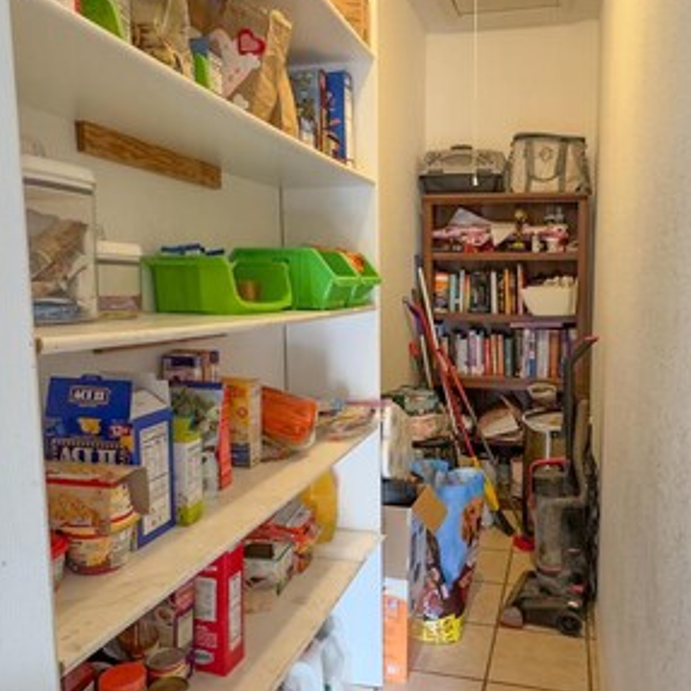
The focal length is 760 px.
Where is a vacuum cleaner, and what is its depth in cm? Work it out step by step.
Location: (562, 523)
Endpoints: (550, 627), (586, 338)
Size in the image = √((586 − 550)² + (627 − 338)²) = 291 px
Actual size ≈ 102.7 cm
Distance = focal length × actual size / size in the image = 760 × 102.7 / 291 = 268.2 cm
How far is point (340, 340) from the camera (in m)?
2.17
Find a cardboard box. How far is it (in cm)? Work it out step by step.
Location: (114, 436)
Endpoints: (58, 379), (174, 521)
Size in the image = √((174 − 58)² + (521 − 379)²) = 183 px
Actual size ≈ 30.3 cm
Distance = focal length × actual size / size in the image = 760 × 30.3 / 183 = 125.8 cm
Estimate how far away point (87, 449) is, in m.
1.25
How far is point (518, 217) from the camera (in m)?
3.65
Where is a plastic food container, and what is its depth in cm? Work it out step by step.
Location: (61, 241)
Endpoints: (54, 162), (68, 321)
Size in the image = √((68 − 54)² + (321 − 162)²) = 160 px
Actual size ≈ 24.2 cm
Distance = focal length × actual size / size in the image = 760 × 24.2 / 160 = 115.0 cm
